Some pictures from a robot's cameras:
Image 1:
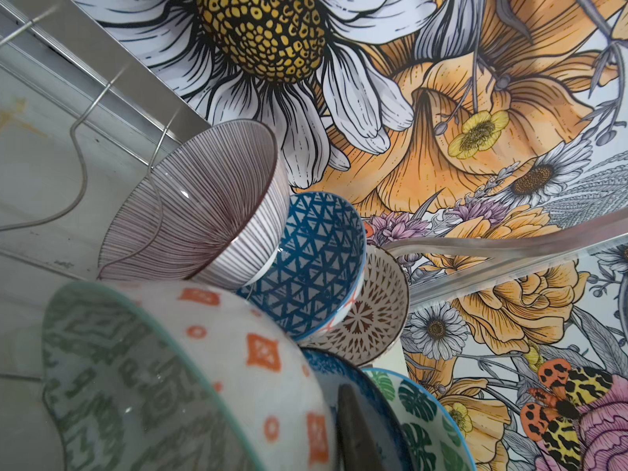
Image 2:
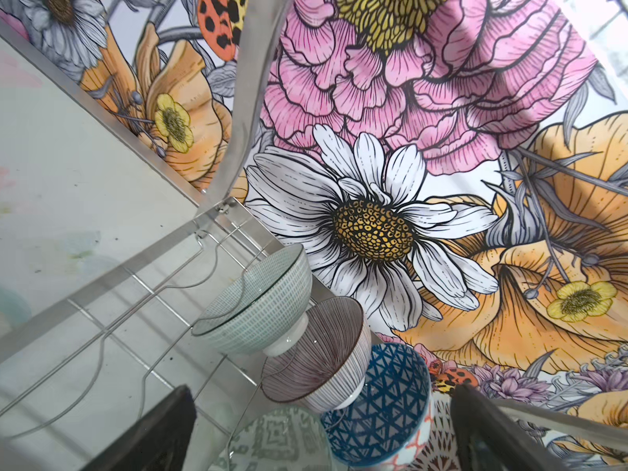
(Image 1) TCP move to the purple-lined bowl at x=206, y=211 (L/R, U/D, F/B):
8.0 centimeters to the left, 2.6 centimeters up, 11.7 centimeters forward
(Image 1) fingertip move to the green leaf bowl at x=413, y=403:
6.8 centimeters to the right, 9.3 centimeters down, 6.3 centimeters forward
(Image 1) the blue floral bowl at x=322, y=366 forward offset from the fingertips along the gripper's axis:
4.5 centimeters
